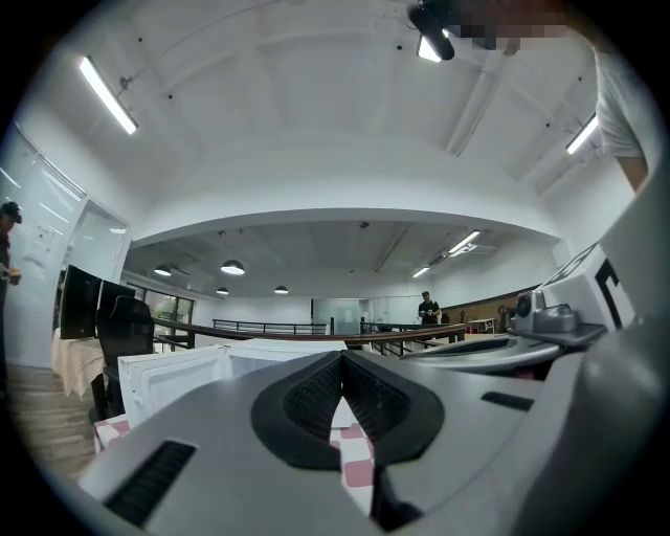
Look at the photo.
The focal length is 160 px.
**Question:** Find out if the surface at x=391, y=203 is farther than 6 feet from the camera
(yes/no)
**Answer:** No

**Question:** In this picture, how far from the camera is the surface at x=240, y=204 in feet? Round it.
**Answer:** The distance from the camera to the surface at x=240, y=204 is 5 feet.

**Question:** Estimate the camera's range to the surface at x=412, y=146. Use feet. Round it.
**Answer:** The camera sees the surface at x=412, y=146 at a depth of 6 feet.

**Question:** Taking depth into account, what's the distance between the surface at x=240, y=204 and the surface at x=412, y=146 in feet? Round it.
**Answer:** The distance from the surface at x=240, y=204 to the surface at x=412, y=146 is 8 feet.

**Question:** Based on this photo, what's the distance between the surface at x=320, y=172 and the surface at x=265, y=274 in feet? Round it.
**Answer:** The surface at x=320, y=172 and the surface at x=265, y=274 sit about 18 feet from each other.

**Question:** Looking at this photo, what's the depth of the surface at x=231, y=146 in feet? Round it.
**Answer:** The surface at x=231, y=146 appears at a camera distance of 6 feet.

